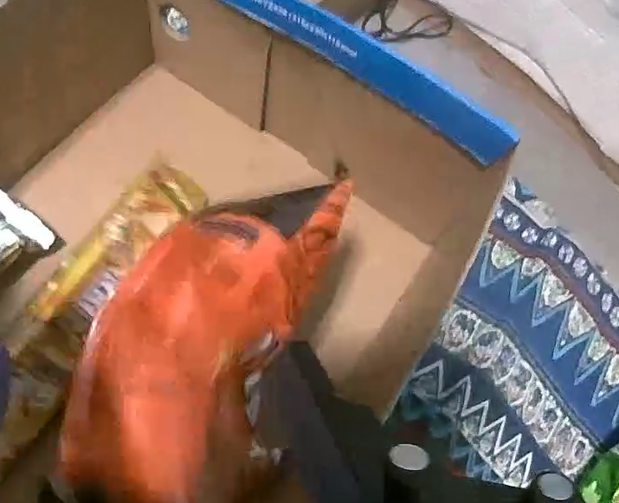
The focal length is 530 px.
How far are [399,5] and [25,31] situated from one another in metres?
0.799

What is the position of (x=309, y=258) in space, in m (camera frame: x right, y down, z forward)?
(0.000, 0.003, 0.198)

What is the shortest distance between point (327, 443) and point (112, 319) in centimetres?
9.1

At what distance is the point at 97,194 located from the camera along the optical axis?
0.289 meters

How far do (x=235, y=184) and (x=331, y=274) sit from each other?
0.076m

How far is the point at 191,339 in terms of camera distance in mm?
157

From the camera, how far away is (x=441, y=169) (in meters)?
0.252

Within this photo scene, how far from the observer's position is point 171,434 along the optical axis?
138 mm

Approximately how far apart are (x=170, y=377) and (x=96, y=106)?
0.736 feet

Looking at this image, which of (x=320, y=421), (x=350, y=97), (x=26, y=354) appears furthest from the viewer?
(x=350, y=97)

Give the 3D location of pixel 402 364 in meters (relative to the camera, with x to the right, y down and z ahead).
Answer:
(0.033, 0.037, 0.175)

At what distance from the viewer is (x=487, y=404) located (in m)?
0.270

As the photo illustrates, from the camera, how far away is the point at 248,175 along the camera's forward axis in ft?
1.019

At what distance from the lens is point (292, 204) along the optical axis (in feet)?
0.661

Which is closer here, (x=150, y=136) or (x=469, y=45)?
(x=150, y=136)

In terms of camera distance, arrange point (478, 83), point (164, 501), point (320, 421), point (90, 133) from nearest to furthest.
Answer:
point (320, 421), point (164, 501), point (90, 133), point (478, 83)

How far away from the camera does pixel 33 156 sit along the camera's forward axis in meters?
0.280

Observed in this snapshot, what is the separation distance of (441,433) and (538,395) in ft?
0.229

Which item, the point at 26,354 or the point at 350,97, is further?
the point at 350,97

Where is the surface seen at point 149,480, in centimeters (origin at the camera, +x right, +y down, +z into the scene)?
(-4.0, 6.4, 13.3)

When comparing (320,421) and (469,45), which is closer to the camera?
(320,421)

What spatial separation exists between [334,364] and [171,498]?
15.3 cm

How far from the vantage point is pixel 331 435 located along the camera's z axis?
0.089m
